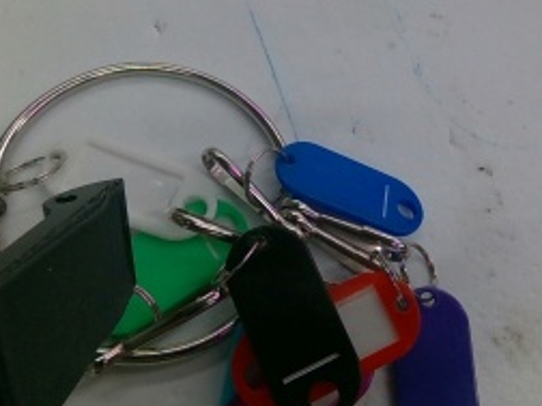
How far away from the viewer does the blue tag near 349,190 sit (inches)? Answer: 5.4 in.
